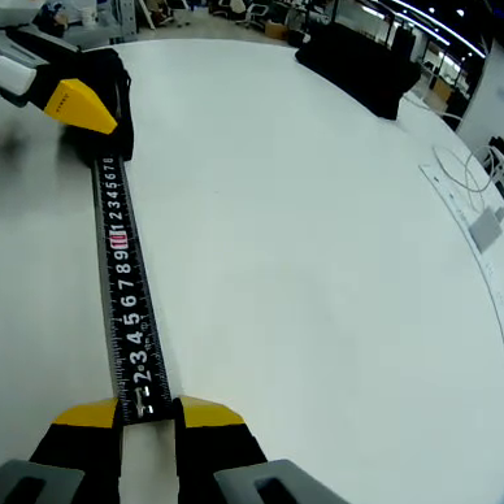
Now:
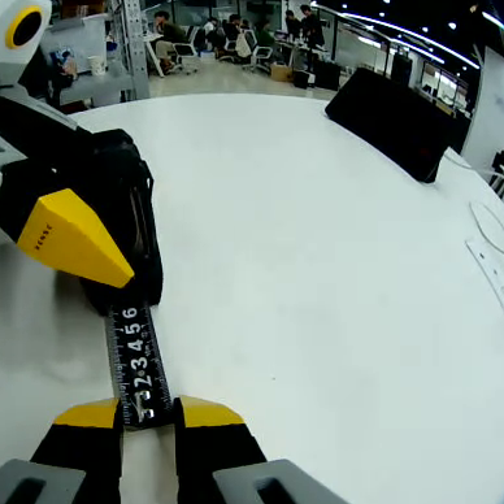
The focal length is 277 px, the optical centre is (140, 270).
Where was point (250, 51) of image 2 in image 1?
[244, 7]
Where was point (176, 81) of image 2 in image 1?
[166, 32]
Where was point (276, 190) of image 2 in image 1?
[233, 103]
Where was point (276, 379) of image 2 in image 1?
[221, 209]
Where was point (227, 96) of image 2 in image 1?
[206, 41]
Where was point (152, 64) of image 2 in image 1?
[143, 16]
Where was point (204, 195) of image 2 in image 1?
[173, 104]
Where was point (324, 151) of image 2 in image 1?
[285, 83]
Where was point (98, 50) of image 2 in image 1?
[88, 2]
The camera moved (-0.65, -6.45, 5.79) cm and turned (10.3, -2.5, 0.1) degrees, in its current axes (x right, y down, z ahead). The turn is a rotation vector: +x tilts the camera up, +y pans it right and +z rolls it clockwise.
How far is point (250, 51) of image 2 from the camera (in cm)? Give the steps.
Same point in image 1: (244, 7)
Lens distortion: too large to triangulate
Estimated depth ≈ 337.4 cm
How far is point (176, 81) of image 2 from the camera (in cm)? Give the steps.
Same point in image 1: (166, 32)
Lens distortion: too large to triangulate
Estimated depth ≈ 316.5 cm
